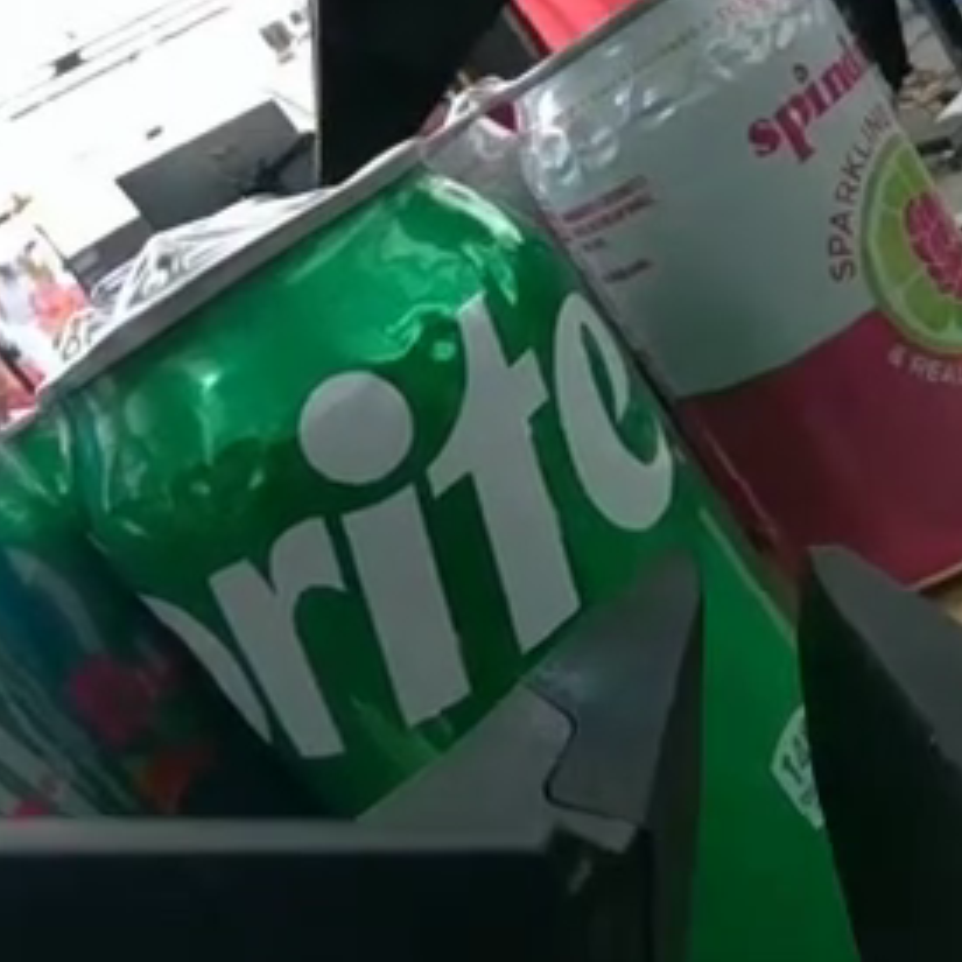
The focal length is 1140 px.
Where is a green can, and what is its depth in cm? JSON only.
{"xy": [393, 481], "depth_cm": 11.4}
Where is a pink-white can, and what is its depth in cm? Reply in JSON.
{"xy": [725, 176], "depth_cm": 18.8}
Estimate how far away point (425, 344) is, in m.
0.12
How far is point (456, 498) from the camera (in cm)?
11.7
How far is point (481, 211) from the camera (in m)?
0.13
